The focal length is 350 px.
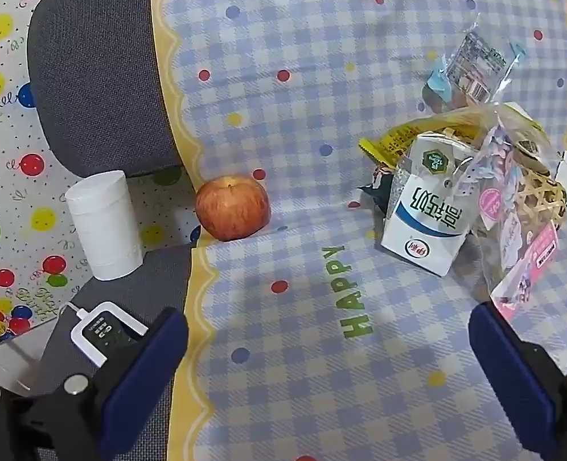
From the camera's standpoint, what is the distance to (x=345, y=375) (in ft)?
0.773

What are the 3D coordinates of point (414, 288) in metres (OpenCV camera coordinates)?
(0.109, 0.049, 0.278)

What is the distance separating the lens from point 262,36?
32.4 cm

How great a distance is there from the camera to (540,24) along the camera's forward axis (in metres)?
0.324

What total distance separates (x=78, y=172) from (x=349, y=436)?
1.296 ft

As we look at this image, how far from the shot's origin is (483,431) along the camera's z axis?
17.1cm

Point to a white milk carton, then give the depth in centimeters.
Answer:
(428,217), 27.4 centimeters

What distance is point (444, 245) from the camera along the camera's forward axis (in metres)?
0.266

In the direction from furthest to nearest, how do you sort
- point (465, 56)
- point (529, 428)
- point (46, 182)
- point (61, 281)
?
1. point (61, 281)
2. point (46, 182)
3. point (465, 56)
4. point (529, 428)

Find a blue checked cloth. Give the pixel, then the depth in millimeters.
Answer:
(306, 149), 395 millimeters

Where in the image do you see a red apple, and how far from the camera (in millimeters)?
(232,209), 369 millimeters

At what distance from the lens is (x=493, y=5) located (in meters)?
0.320

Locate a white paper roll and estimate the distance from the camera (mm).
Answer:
(104, 226), 341 mm

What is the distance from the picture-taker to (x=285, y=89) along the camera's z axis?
0.351 m

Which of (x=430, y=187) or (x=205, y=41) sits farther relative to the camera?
(x=205, y=41)

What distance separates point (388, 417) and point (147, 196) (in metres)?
0.496

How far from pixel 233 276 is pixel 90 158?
22.2 cm

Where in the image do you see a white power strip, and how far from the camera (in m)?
[101, 331], 0.284 m

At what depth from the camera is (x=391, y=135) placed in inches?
15.11

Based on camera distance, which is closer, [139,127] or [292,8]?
[292,8]

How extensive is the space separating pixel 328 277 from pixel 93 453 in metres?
0.278

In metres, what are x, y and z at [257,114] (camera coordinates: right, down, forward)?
(-0.031, -0.124, 0.366)
